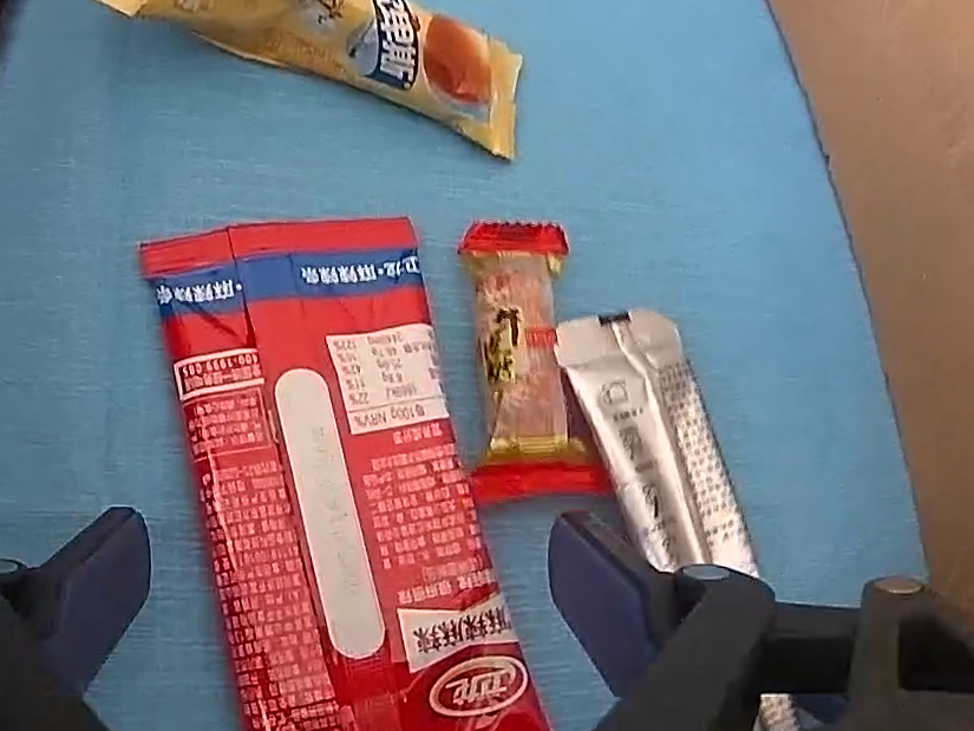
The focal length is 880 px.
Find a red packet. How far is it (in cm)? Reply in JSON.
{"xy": [371, 641], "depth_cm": 16.3}
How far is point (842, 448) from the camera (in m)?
0.230
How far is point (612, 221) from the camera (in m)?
0.239
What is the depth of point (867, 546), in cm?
21.8
